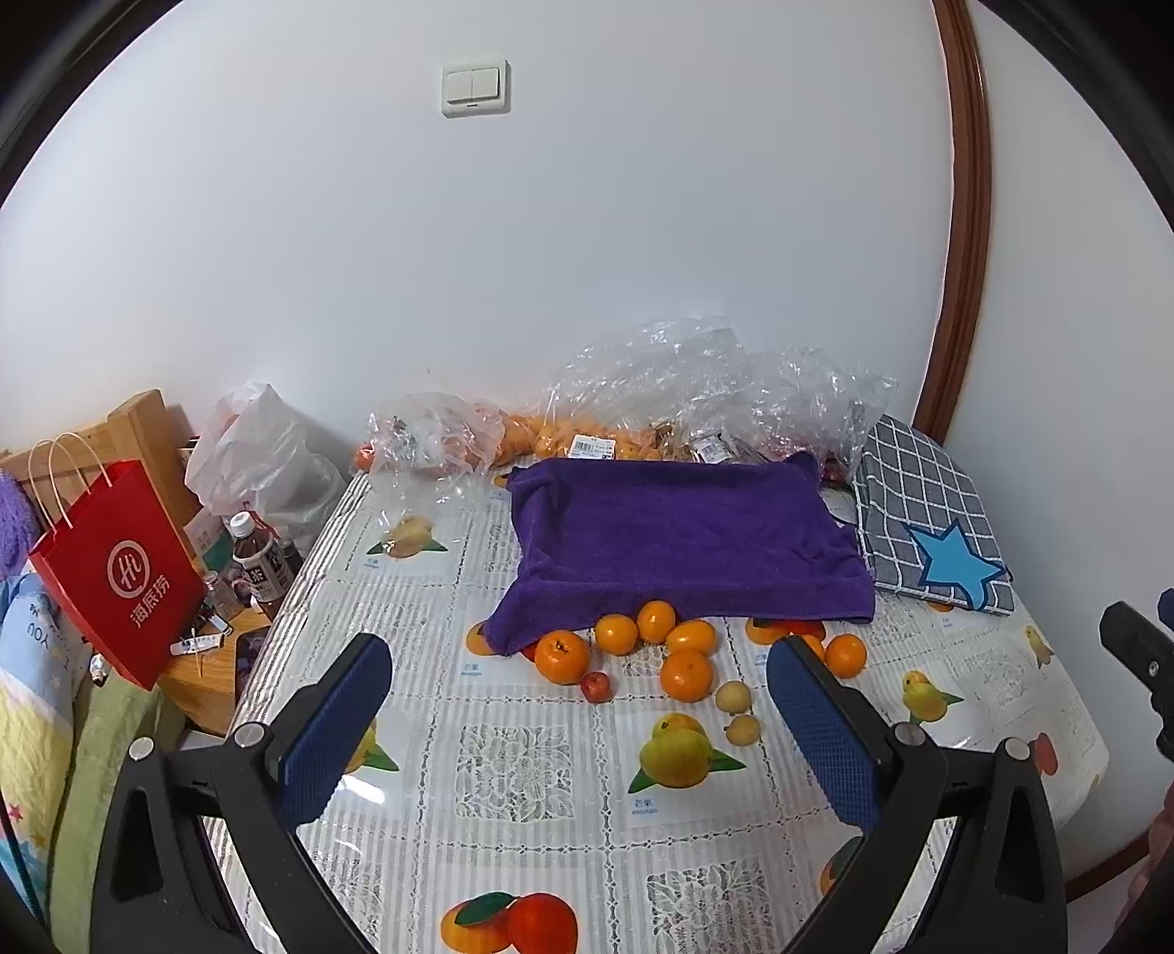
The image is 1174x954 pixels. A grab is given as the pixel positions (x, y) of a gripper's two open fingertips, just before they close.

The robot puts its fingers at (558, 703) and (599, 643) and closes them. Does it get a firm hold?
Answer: No

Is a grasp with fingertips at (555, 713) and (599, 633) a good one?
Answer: No

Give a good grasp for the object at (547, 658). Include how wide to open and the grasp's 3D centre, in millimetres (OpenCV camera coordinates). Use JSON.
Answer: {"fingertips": [[537, 693], [589, 640]], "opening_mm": 65, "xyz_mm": [-12, 124, 338]}

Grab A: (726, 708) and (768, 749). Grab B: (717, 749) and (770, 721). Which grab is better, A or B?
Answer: B

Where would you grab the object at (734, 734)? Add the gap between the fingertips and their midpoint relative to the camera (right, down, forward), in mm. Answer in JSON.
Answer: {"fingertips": [[718, 751], [765, 714]], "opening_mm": 52, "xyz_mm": [122, 168, 292]}

